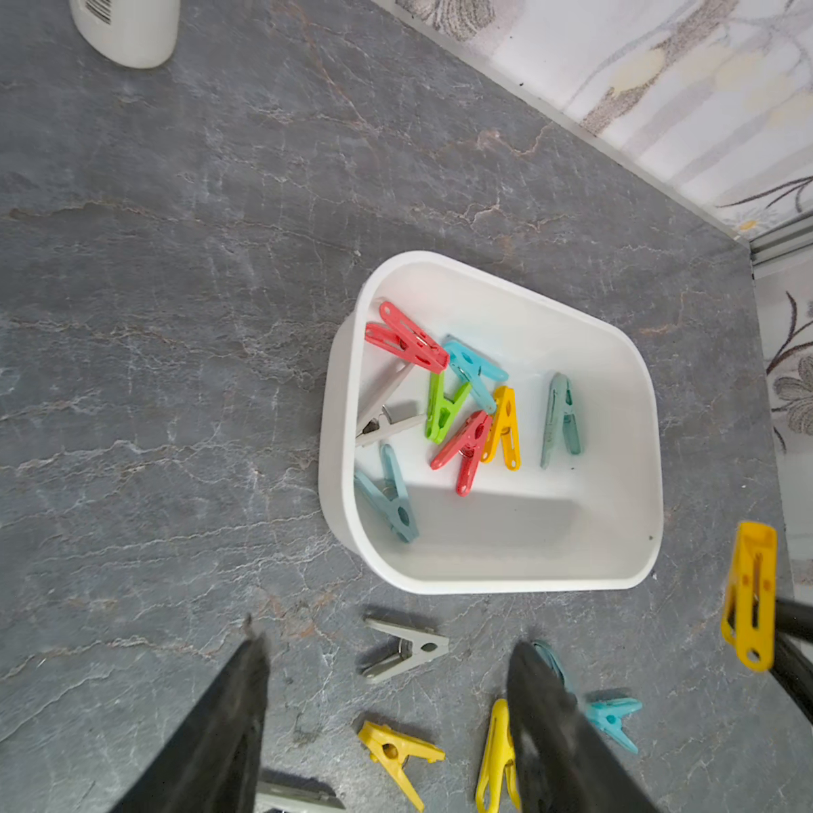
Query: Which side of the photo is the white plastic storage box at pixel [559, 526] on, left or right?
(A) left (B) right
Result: B
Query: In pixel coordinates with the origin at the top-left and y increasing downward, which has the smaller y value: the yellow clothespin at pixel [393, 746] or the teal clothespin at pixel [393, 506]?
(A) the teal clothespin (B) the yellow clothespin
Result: A
